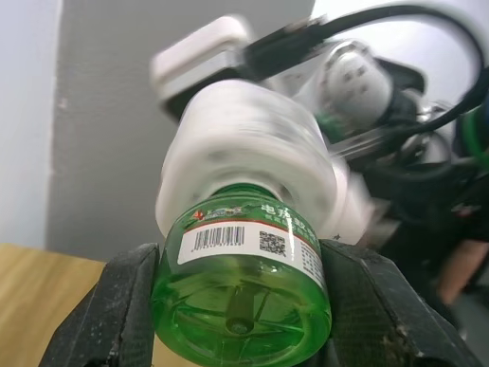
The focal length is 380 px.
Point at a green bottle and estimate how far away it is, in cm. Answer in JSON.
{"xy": [241, 301], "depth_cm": 8.1}
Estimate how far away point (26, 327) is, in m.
0.43
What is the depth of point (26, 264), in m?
0.53
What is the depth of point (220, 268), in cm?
7.5
